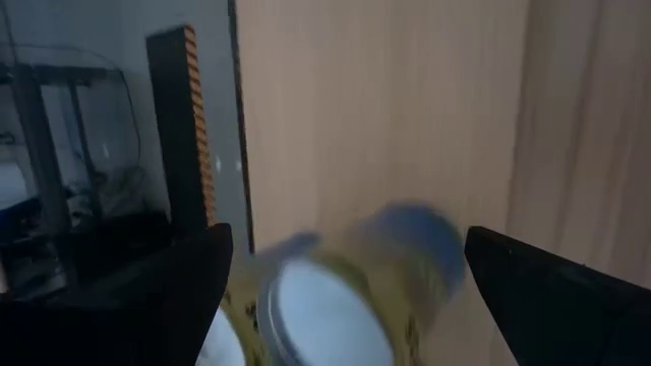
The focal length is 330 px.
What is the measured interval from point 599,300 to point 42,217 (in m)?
2.470

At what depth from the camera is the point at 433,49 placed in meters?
0.173

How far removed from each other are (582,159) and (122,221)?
87.07 inches

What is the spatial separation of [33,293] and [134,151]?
976mm

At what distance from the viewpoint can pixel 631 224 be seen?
174 mm

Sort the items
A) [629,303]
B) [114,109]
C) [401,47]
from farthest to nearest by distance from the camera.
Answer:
1. [114,109]
2. [401,47]
3. [629,303]

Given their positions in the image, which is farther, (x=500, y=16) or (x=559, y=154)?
(x=559, y=154)

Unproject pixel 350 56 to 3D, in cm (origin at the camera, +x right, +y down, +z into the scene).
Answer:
(1.4, -8.1, 20.2)

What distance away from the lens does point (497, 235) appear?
0.098 meters

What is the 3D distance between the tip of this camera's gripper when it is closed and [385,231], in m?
0.072

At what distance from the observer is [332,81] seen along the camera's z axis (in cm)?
21.3

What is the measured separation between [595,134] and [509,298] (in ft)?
0.463

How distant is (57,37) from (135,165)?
44.94 inches

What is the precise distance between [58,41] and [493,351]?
10.217 ft

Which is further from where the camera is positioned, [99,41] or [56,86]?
[56,86]

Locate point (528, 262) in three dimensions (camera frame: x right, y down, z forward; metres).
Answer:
(0.050, 0.019, 0.081)

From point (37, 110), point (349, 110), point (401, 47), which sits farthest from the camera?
point (37, 110)

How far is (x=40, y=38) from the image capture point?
2462 millimetres

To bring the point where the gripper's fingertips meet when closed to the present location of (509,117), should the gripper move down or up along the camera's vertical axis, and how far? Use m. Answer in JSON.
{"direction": "up", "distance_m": 0.053}

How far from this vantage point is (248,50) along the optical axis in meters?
0.249

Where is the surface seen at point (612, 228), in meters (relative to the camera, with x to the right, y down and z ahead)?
(0.156, 0.022, 0.178)

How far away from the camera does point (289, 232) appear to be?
10.34 inches

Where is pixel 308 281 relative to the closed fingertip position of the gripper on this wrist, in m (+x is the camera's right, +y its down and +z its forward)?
(-0.018, 0.020, 0.026)

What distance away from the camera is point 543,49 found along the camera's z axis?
7.10 inches

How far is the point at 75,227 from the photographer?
1810 mm

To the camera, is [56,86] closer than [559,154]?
No

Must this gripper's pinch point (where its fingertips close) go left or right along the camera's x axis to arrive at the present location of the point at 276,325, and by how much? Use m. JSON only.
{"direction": "left", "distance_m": 0.033}
